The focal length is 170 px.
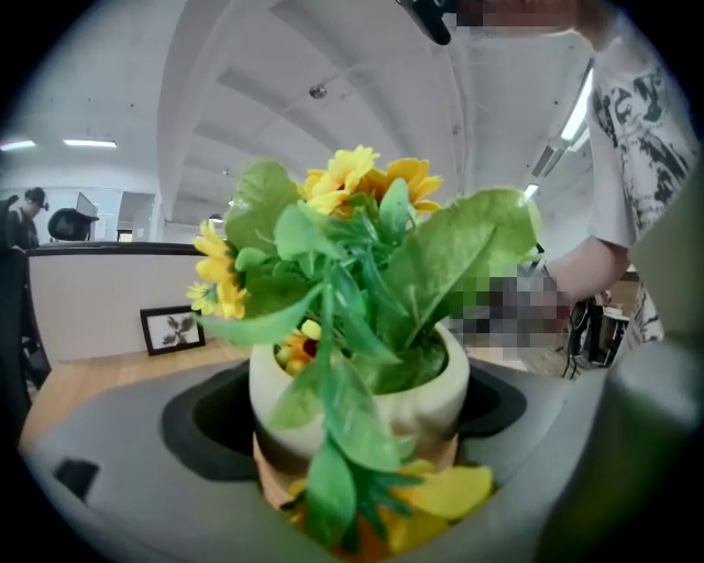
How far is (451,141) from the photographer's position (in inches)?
92.16

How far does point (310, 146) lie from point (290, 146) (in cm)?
44.5

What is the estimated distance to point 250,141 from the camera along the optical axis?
2.566 metres

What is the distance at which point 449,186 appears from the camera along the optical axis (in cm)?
393.9

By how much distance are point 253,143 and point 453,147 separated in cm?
406.5

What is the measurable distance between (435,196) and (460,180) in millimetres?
1274

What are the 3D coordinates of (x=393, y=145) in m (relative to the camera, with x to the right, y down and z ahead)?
(0.812, -2.674, 2.738)

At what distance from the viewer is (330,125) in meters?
2.509

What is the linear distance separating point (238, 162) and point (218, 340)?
4.697 meters

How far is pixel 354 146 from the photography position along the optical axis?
10.101 feet

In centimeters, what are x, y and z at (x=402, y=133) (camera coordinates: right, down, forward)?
(94.6, -279.3, 249.7)

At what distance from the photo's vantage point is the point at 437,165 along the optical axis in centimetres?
322.5

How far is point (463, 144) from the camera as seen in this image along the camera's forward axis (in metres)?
2.124

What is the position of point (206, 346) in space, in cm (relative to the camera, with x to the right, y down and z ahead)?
(-37.9, 17.6, 32.8)

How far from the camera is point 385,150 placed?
305.3cm

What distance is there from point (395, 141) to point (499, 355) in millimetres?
3717

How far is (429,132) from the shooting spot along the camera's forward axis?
2301 millimetres
